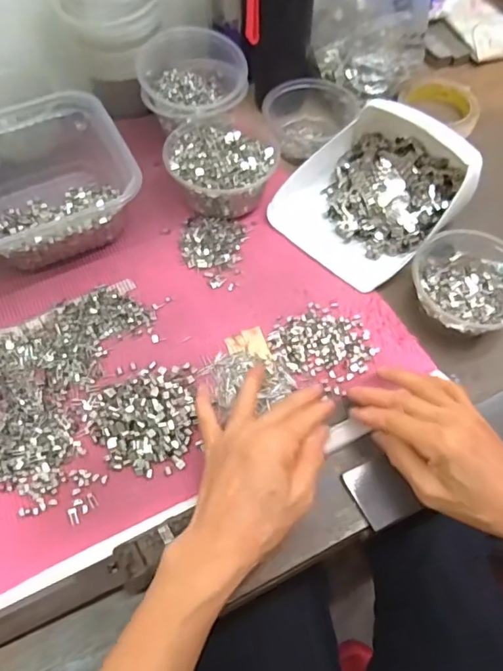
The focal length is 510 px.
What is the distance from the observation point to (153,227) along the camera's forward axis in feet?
1.763

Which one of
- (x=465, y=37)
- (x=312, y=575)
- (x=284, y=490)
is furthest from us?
(x=465, y=37)

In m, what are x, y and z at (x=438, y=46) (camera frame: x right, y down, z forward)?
(0.260, -0.401, 0.705)

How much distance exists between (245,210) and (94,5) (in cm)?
26.0

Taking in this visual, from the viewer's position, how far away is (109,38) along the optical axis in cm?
54.8

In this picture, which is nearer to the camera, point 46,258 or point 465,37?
point 46,258

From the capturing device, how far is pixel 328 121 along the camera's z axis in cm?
61.6

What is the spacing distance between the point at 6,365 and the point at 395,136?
0.459 metres

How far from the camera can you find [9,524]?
385 mm

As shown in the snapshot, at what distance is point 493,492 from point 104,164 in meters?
0.485

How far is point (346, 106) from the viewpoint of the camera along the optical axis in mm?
606

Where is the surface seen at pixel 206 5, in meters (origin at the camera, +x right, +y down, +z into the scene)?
(-0.053, -0.392, 0.605)

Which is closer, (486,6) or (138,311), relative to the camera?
(138,311)

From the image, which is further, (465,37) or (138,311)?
(465,37)

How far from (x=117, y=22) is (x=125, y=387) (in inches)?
15.50

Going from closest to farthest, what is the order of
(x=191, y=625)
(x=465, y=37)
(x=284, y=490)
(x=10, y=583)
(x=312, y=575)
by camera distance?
(x=191, y=625), (x=284, y=490), (x=10, y=583), (x=312, y=575), (x=465, y=37)

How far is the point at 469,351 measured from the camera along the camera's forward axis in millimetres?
475

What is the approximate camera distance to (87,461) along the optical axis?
1.346 ft

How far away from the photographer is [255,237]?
52.6 centimetres

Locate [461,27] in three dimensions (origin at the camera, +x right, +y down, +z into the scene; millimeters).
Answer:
(289, -422, 699)

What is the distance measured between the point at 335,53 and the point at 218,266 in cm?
31.1

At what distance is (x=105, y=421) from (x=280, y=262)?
0.750 ft

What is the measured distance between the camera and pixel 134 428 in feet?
1.374
